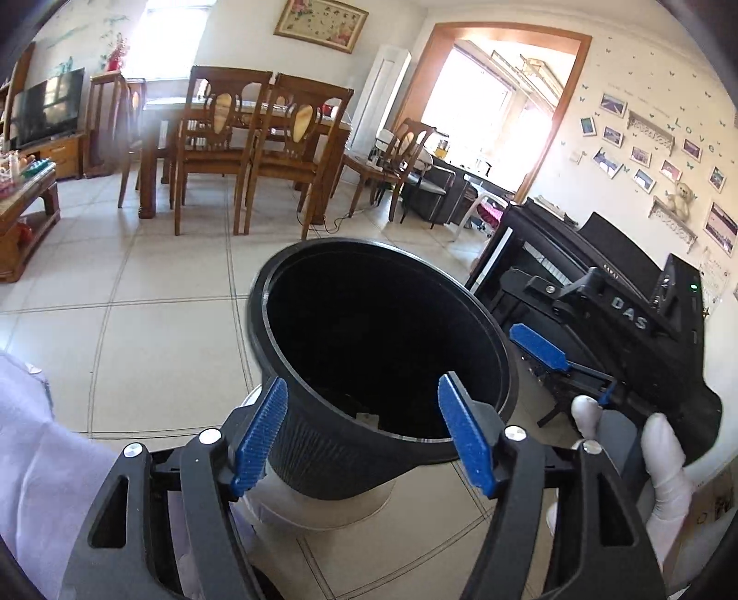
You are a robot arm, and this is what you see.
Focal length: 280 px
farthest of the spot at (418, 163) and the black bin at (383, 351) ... The spot at (418, 163)
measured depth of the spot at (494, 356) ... 27.1 cm
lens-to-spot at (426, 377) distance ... 35.6 cm
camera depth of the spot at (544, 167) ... 145.8 cm
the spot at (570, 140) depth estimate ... 122.2 cm
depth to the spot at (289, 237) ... 170.1 cm
